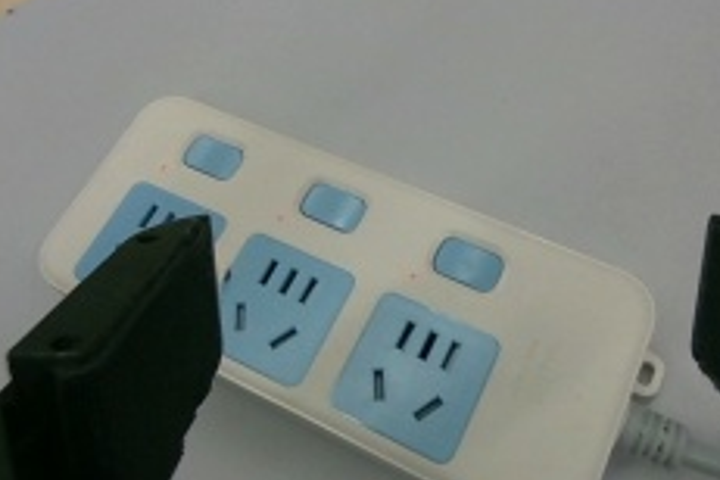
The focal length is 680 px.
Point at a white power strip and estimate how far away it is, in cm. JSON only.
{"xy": [425, 328], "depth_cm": 17.6}
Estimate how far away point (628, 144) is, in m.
0.23
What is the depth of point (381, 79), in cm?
25.0
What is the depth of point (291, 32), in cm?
26.4
